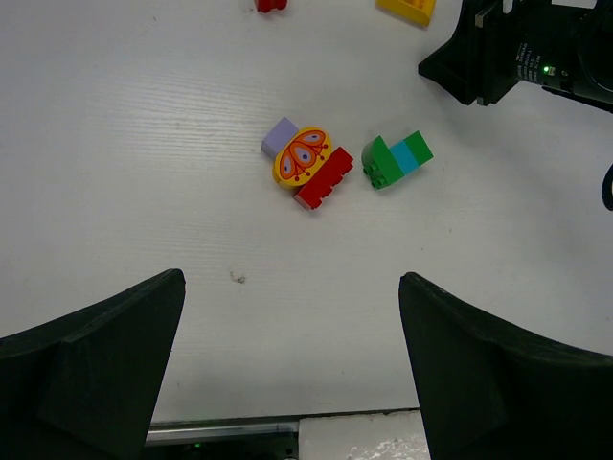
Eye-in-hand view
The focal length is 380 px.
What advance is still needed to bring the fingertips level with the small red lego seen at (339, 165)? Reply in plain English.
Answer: Around 19.8 cm forward.
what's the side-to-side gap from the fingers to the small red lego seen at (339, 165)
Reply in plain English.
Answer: Should be 4.0 cm to the right.
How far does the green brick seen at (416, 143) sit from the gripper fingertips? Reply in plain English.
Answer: 27.4 cm from the fingertips.
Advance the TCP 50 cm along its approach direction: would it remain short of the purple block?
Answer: nope
